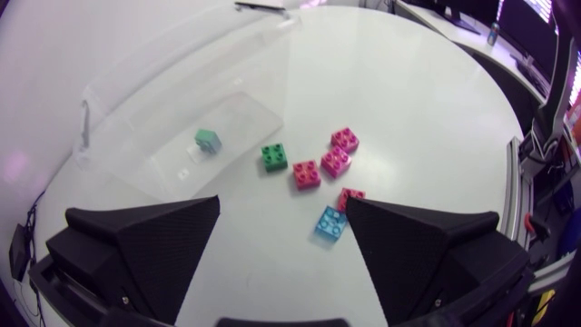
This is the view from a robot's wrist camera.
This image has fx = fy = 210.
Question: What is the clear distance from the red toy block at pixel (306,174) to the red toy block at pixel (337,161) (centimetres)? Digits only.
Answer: 1.1

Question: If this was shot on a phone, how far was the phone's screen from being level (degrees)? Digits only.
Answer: 31

